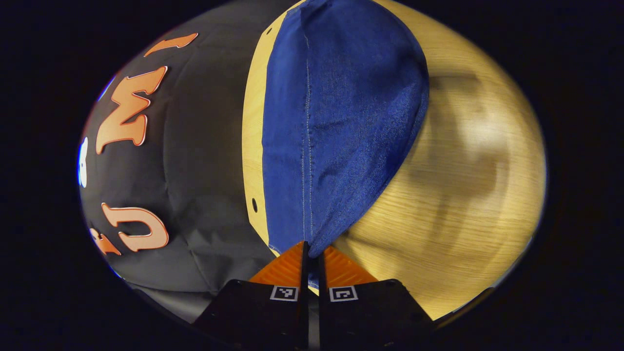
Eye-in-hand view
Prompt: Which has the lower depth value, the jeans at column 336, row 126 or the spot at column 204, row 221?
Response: Going with the jeans at column 336, row 126.

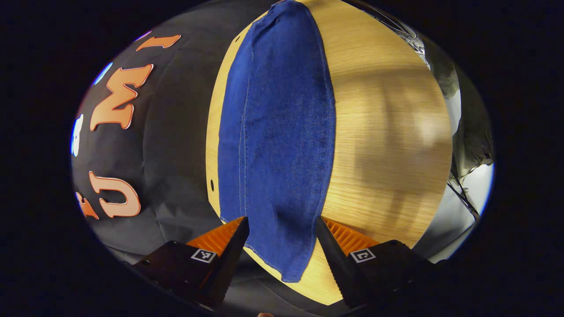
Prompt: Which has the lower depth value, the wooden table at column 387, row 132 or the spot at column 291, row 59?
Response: Going with the wooden table at column 387, row 132.

